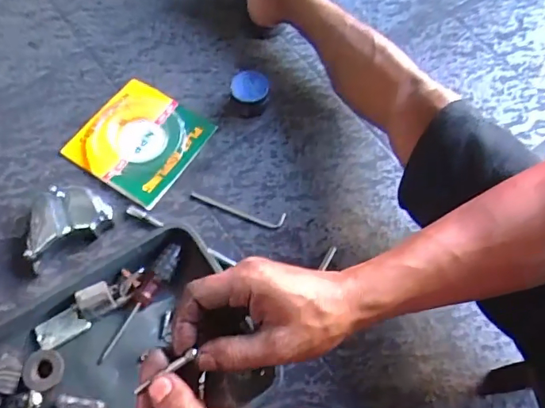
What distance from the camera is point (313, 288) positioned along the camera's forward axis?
349 millimetres

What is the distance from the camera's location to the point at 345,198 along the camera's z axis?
2.509 ft

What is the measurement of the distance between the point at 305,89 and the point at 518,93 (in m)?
0.370

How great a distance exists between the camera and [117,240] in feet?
2.342

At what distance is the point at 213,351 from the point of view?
0.330 m

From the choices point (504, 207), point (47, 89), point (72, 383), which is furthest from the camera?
point (47, 89)

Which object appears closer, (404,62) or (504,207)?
(504,207)

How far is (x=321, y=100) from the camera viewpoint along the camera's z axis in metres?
0.836

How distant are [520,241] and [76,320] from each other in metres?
0.554

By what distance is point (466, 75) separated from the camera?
2.818ft

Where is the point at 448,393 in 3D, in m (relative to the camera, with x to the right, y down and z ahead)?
(0.236, 0.255, 0.652)

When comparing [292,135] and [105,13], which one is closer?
[292,135]

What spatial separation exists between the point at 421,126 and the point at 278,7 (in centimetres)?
32.3

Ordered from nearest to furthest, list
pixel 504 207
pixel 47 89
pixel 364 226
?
pixel 504 207 → pixel 364 226 → pixel 47 89

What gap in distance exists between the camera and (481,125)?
58.0 cm

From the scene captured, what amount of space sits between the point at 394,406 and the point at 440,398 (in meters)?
0.064

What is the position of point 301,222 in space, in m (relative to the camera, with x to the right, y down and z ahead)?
(0.044, 0.028, 0.744)

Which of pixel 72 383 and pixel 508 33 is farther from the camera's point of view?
pixel 508 33

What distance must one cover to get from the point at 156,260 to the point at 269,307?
1.252ft

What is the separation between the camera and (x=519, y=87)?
33.64 inches

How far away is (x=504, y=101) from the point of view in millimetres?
839

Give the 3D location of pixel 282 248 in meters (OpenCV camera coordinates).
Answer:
(0.015, 0.066, 0.726)

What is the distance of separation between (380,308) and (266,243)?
0.386 meters
